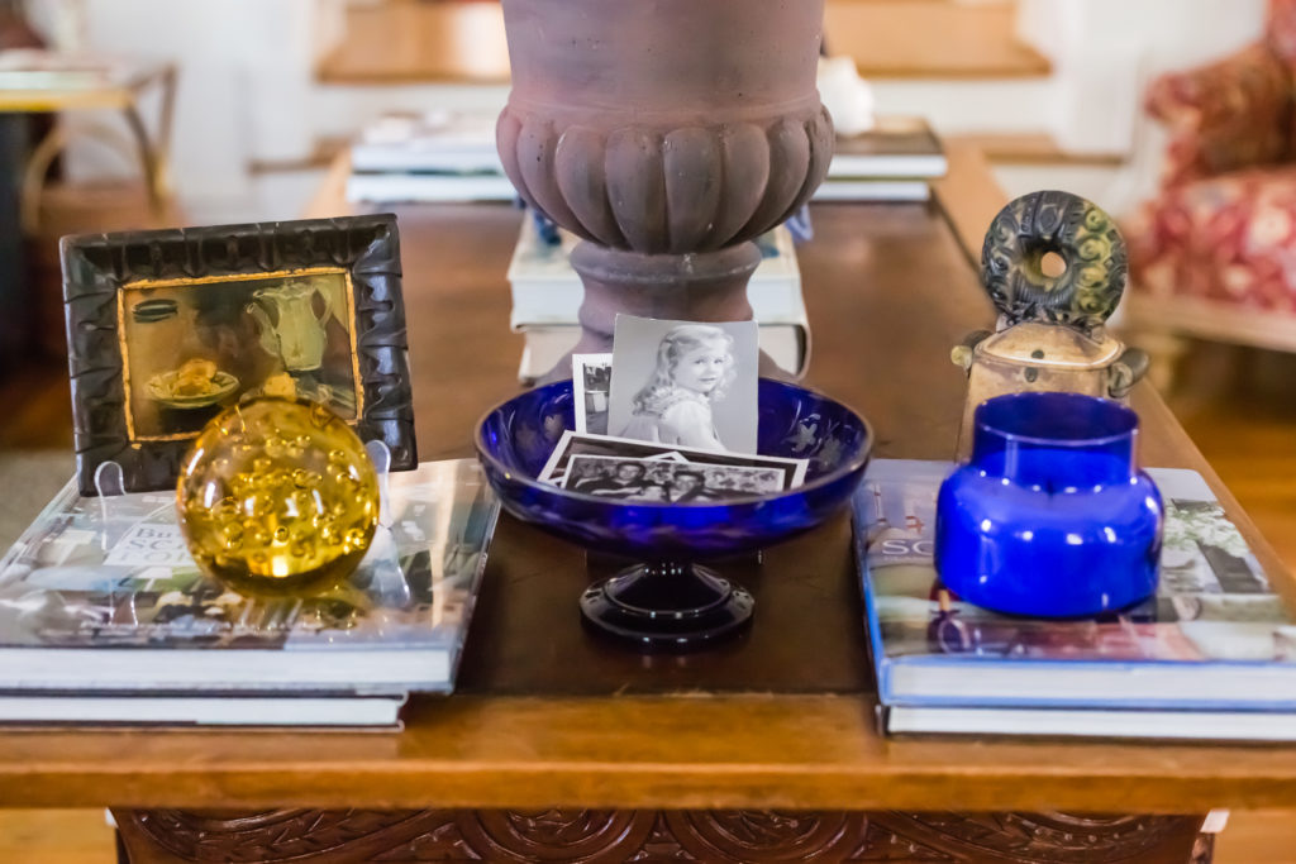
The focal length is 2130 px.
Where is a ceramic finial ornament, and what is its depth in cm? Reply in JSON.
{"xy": [1048, 306], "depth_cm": 149.6}
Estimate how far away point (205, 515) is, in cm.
126.1
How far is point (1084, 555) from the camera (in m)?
1.237
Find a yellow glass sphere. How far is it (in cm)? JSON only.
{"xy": [277, 499], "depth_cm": 126.1}
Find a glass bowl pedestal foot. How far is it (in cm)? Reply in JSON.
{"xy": [666, 607], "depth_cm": 133.0}
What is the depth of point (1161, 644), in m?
1.226
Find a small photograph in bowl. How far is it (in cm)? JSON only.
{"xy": [671, 456], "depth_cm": 137.3}
